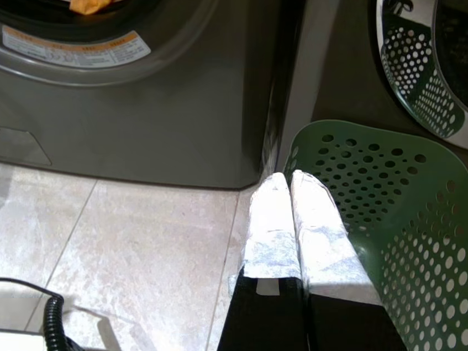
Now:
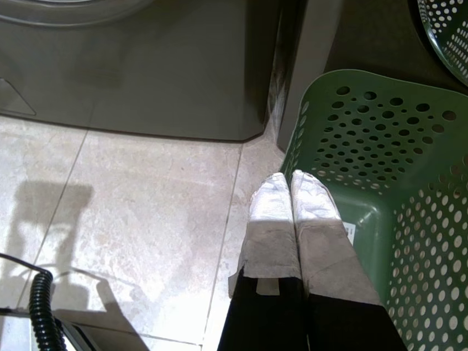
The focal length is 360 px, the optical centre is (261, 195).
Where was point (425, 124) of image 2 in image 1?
[400, 167]
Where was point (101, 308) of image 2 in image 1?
[101, 345]
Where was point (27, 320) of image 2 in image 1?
[40, 337]
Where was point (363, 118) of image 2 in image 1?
[347, 162]
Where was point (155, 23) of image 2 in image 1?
[167, 83]
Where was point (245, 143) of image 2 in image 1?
[242, 191]
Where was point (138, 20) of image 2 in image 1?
[153, 81]
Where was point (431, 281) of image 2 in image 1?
[417, 310]
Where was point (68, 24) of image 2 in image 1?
[93, 84]
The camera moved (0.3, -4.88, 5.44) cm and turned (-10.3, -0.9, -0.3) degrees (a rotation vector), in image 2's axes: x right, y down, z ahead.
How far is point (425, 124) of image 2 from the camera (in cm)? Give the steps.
Match in image 1: (400, 167)
Lens distortion: small
With the camera's turn undone = (400, 167) rotated by (10.3, 0.9, 0.3) degrees = (411, 101)
Shift in y = 101 - 124 = -23 px
Pixels from centre = 101 - 195 = -94 px
Depth = (focal length * move down - pixels from centre * move ahead) / shift = (360 * (-4.88) - (-94) * 5.44) / (-23) = (-1756.8 - (-511.36)) / (-23) = -1245.44 / (-23) = 54.1 cm
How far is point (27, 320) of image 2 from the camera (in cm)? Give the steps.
Match in image 1: (40, 337)
Lens distortion: small
With the camera's turn undone = (40, 337) rotated by (10.3, 0.9, 0.3) degrees = (58, 264)
Shift in y = 264 - 320 = -56 px
Pixels from centre = 264 - 195 = 69 px
Depth = (focal length * move down - pixels from centre * move ahead) / shift = (360 * (-4.88) - 69 * 5.44) / (-56) = (-1756.8 - 375.36) / (-56) = -2132.16 / (-56) = 38.1 cm
